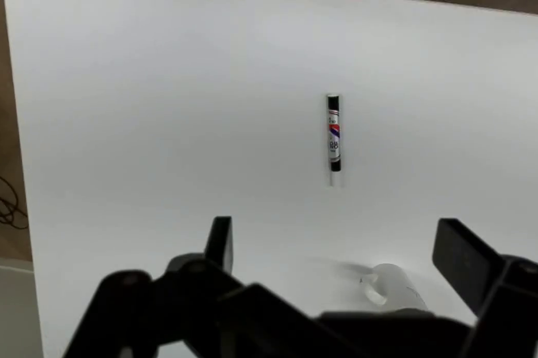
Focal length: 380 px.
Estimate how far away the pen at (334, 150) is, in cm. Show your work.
Physical size ≈ 14.0 cm
Endpoints: (333, 94), (335, 185)
Size in pixels = sqrt((335 - 333)^2 + (185 - 94)^2) = 91 px
Depth = focal length * physical size / size in pixels = 380 * 14.0 / 91 = 58.5 cm
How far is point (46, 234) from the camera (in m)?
0.675
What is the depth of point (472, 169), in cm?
58.3
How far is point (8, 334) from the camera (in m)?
1.307
